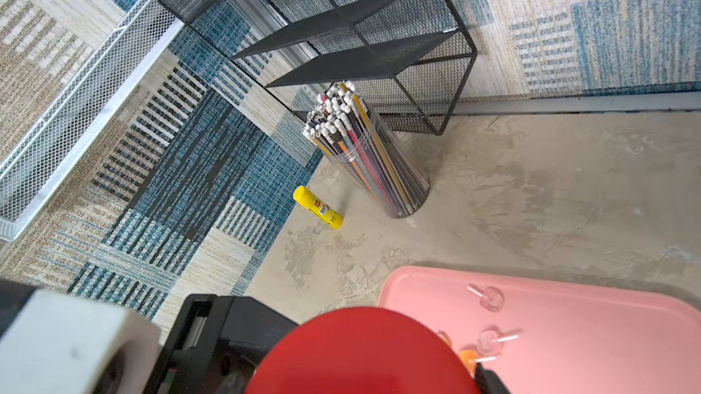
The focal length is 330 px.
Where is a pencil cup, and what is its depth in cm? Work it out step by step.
Pixel: (373, 158)
Endpoints: (364, 188), (402, 150)
Size in pixels = √((402 - 364)² + (188 - 150)²) = 54 px
Actual size ≈ 7.0 cm
Depth = focal length × actual size / size in pixels = 330 × 7.0 / 54 = 42.8 cm
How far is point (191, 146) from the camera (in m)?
0.618
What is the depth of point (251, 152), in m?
0.694
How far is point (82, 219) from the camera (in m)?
0.538
